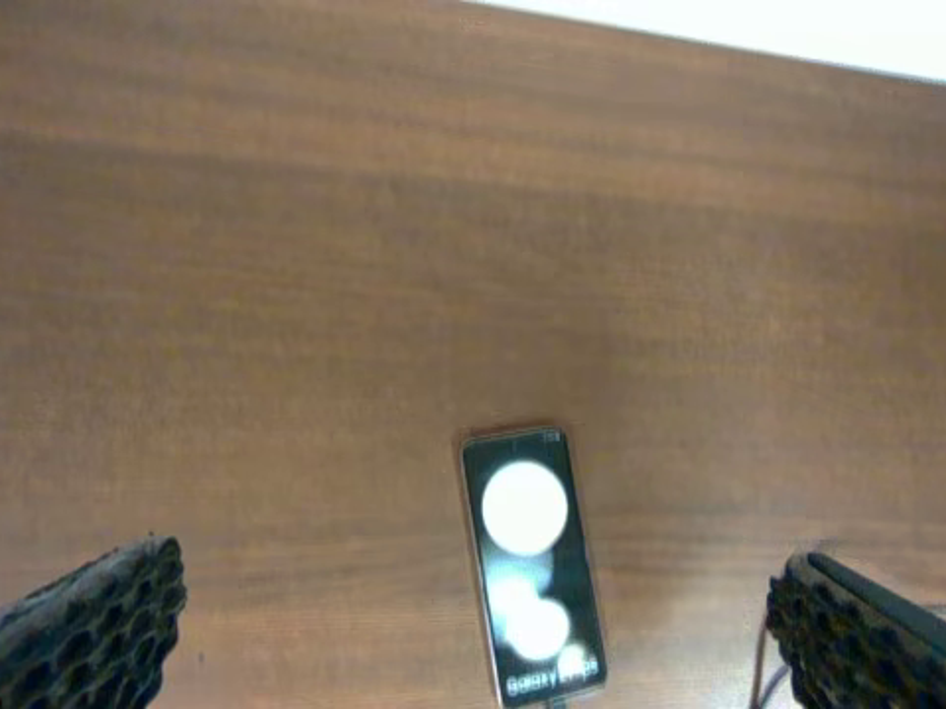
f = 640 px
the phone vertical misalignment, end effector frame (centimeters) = down 25.0
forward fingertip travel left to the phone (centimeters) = 21.5
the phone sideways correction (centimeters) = right 3.1
